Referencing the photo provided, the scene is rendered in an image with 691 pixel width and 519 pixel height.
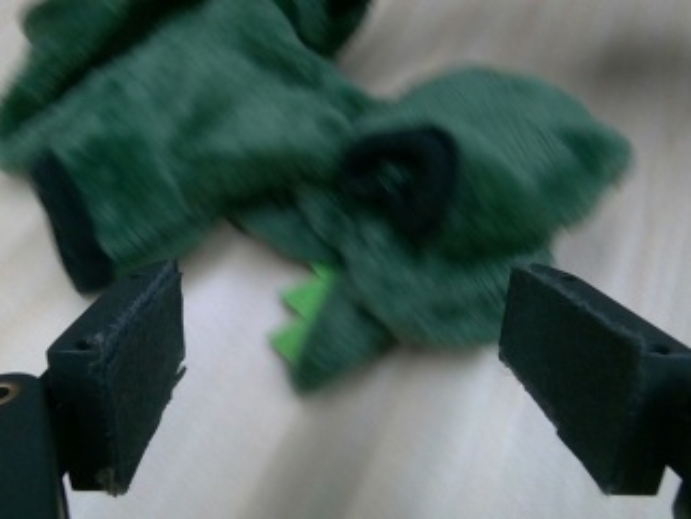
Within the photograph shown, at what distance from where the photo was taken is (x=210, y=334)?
0.536 feet

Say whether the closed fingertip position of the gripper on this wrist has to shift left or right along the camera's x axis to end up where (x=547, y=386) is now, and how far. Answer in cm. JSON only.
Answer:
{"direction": "right", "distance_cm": 3.8}

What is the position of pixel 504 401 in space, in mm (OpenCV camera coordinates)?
(52, 47, 161)

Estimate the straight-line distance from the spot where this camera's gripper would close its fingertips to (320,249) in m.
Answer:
0.057

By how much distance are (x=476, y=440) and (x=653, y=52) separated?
8.81 inches

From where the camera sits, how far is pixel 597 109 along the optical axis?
0.232 m

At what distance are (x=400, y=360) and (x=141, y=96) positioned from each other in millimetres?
134

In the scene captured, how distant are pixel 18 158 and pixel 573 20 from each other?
0.283 meters

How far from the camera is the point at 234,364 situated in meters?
0.159

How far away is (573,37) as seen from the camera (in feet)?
0.847

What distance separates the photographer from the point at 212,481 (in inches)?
5.55

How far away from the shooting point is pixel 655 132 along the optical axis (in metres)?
0.226

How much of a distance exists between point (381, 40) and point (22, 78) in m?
0.171

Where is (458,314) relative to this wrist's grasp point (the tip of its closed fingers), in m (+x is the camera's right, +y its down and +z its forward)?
(0.036, 0.009, 0.034)

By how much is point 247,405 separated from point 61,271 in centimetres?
9.0

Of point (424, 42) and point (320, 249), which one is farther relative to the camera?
point (424, 42)

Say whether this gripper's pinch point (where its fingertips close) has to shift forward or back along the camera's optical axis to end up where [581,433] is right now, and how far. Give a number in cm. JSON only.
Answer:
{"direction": "back", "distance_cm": 3.3}

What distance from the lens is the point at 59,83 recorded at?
0.184 meters

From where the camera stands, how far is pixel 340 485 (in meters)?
0.144

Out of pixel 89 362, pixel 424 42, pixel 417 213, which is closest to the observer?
pixel 89 362

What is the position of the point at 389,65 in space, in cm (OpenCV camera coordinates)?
(2.2, -9.8, 23.9)

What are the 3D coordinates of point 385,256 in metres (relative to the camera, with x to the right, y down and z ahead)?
(0.012, -0.001, 0.147)

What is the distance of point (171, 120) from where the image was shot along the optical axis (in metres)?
0.157

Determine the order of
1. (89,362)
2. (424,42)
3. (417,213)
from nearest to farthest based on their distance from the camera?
(89,362)
(417,213)
(424,42)

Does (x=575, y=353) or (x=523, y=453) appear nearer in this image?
(x=575, y=353)

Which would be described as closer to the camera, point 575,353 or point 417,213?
point 575,353

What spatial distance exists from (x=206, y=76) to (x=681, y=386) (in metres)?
0.155
